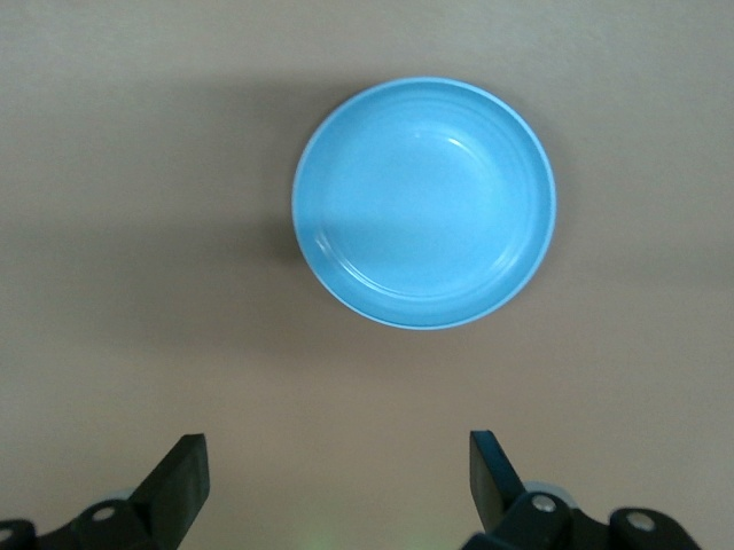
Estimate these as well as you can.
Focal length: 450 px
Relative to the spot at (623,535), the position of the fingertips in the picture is higher.
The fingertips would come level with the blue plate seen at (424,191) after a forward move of 20 cm.
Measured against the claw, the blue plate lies right.
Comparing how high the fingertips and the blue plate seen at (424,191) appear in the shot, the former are lower.
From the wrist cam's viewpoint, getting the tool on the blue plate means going up.
